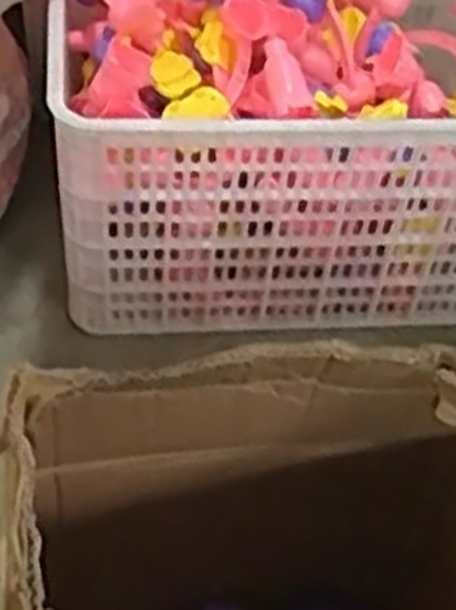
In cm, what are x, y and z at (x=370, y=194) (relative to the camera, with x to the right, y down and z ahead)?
(17.6, -13.6, 124.4)

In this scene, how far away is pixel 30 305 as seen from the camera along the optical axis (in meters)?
1.437

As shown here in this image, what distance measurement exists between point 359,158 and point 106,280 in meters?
0.375

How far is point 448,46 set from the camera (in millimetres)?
1390

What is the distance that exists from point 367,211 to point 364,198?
0.025 metres

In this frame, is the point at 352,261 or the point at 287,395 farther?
the point at 352,261

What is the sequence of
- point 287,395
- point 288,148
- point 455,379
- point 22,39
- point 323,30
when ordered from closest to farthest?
point 455,379, point 287,395, point 288,148, point 323,30, point 22,39

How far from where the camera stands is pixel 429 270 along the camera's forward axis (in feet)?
4.483

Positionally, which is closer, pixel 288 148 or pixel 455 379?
pixel 455 379

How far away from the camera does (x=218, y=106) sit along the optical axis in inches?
47.94

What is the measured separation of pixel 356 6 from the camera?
138.9 cm

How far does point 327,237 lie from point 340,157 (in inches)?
5.88

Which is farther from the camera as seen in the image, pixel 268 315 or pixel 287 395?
pixel 268 315

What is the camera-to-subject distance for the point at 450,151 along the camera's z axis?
1197mm

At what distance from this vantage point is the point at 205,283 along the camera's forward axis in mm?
1338

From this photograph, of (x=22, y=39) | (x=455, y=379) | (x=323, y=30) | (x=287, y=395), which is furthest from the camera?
(x=22, y=39)

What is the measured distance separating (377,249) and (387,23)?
0.308m

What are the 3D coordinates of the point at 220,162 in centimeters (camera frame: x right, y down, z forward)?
(-0.9, -16.6, 118.1)

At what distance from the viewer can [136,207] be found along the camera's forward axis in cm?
123.2

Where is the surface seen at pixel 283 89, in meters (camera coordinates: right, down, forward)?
(0.067, -0.259, 1.208)

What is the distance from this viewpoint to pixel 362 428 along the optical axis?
2.864ft

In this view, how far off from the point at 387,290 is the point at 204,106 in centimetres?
37.0

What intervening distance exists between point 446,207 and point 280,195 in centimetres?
21.6
